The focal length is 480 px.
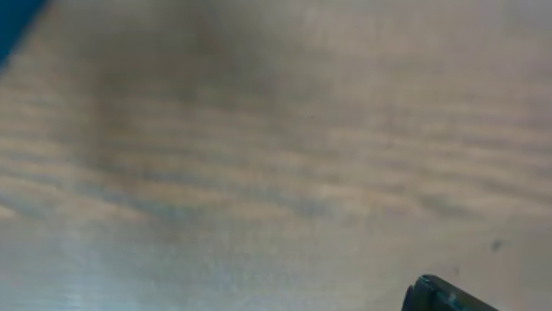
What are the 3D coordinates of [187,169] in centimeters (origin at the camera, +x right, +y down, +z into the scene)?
(-5.3, 0.8, 28.0)

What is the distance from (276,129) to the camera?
29.8 centimetres

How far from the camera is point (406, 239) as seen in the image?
1.009 ft

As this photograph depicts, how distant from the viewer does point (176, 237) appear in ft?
0.893

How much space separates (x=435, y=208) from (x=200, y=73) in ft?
0.549

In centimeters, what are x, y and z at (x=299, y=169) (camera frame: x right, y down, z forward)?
(1.3, 0.8, 29.8)

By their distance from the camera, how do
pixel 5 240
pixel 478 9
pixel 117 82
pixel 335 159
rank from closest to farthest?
pixel 5 240 → pixel 117 82 → pixel 335 159 → pixel 478 9

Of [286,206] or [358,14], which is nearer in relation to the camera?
[286,206]

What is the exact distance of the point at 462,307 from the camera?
0.085 metres

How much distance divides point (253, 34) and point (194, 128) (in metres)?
0.073

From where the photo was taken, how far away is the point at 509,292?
31.9cm

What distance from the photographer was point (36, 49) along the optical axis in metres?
0.268

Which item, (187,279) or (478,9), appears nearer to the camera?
(187,279)

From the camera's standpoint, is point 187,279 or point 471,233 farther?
point 471,233

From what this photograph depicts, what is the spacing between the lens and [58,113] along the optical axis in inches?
10.47

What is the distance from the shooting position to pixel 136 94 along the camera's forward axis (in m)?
0.280

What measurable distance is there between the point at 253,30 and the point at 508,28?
180 mm

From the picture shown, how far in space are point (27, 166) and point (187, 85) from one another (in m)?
0.105

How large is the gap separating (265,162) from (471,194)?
5.22 inches

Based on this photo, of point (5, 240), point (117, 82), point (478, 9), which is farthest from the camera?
point (478, 9)

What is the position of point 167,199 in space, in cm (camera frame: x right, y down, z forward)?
(-6.3, 2.5, 27.4)

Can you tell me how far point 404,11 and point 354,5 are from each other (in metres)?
0.035

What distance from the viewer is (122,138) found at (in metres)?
0.273
